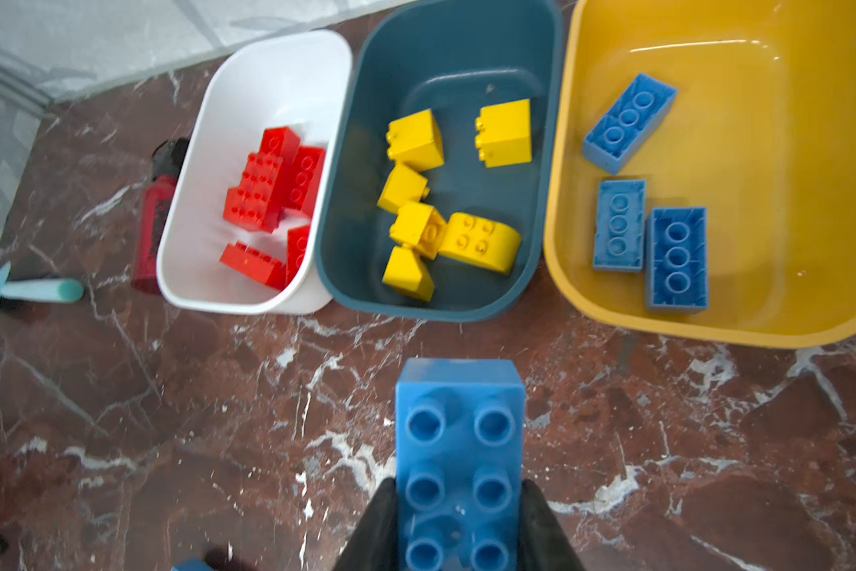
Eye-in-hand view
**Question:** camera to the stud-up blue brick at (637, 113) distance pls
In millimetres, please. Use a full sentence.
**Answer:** From the lens, the stud-up blue brick at (637, 113) is about 247 mm away.

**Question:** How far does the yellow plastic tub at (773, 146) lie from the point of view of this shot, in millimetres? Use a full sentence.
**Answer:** Measured from the camera, the yellow plastic tub at (773, 146) is 237 mm away.

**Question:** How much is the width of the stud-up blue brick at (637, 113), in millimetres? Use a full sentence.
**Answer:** The real width of the stud-up blue brick at (637, 113) is roughly 37 mm.

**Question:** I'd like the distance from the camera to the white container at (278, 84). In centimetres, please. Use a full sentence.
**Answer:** Seen from the camera, the white container at (278, 84) lies at a depth of 35.3 cm.

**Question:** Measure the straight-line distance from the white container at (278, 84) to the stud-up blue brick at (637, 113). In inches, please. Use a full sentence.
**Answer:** The white container at (278, 84) and the stud-up blue brick at (637, 113) are 13.6 in apart.

